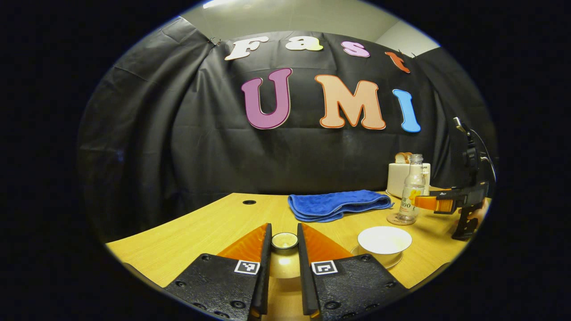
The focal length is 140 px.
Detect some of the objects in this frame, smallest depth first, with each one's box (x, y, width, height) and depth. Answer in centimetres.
1. blue towel: [288, 190, 106, 32], 39.4 cm
2. bread slice: [395, 152, 12, 12], 44.9 cm
3. white toaster: [386, 163, 44, 35], 46.0 cm
4. orange letter M: [315, 75, 71, 55], 55.2 cm
5. purple letter U: [241, 68, 51, 61], 62.6 cm

